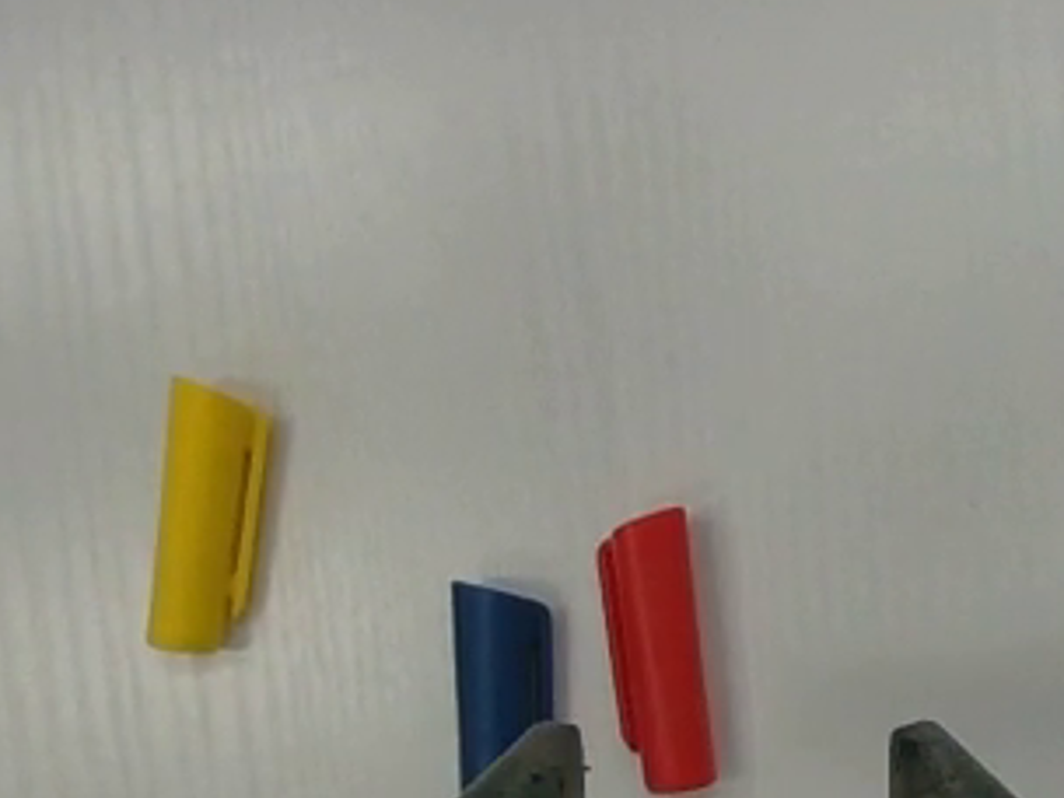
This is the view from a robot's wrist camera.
**Can the hand, opened 2.7 centimeters, get around the red cap at pixel (645, 579)? Yes or no?**
yes

**wondering how long the red cap at pixel (645, 579) is**
4.1 centimeters

**Looking at this photo, what's the depth of the red cap at pixel (645, 579)?**
20.2 centimeters

